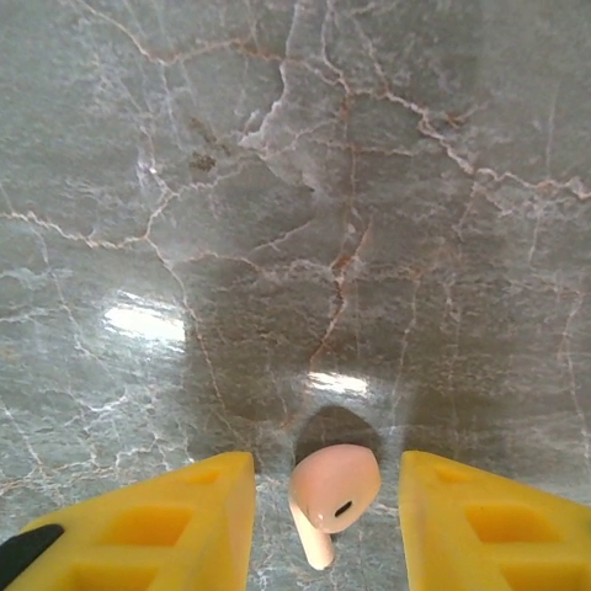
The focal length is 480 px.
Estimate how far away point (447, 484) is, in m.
0.075
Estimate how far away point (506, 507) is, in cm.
6.9
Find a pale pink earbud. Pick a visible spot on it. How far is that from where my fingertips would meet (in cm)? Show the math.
Where the fingertips would meet: pixel (327, 472), depth ≈ 9.3 cm
Pale pink earbud: pixel (335, 490), depth ≈ 8.8 cm
Ahead = object depth − fingertip depth = 8.8 − 9.3 = -0.5 cm
Right of the fingertips ≈ 0.2 cm
Down from the fingertips ≈ 0.1 cm
Straight-line distance = √(ahead² + right² + down²) = √((-0.5)² + 0.2² + 0.1²) = 0.5 cm
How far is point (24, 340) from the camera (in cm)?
8.9
